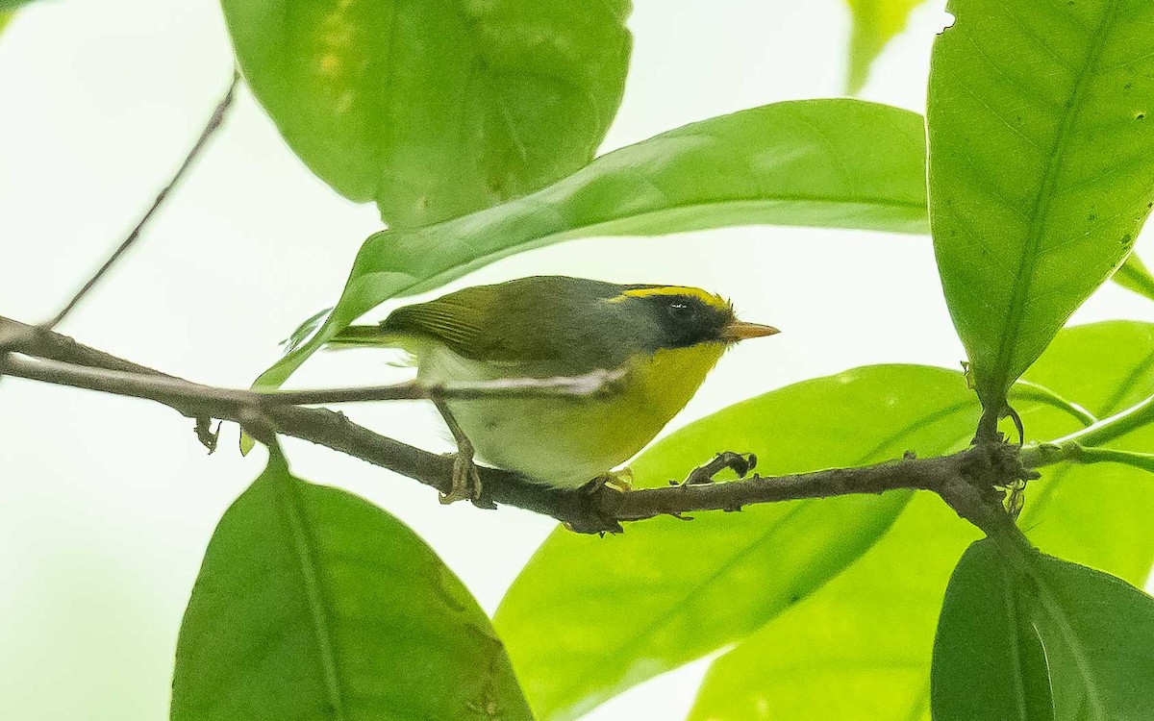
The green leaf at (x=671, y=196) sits 28.7 cm from the camera.
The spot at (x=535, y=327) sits 39.0 cm from the camera.
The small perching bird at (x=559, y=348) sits 38.6 cm from the camera.
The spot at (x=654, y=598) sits 33.5 cm from the camera.
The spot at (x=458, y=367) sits 38.8 cm from the camera.
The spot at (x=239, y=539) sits 29.1 cm from the camera.
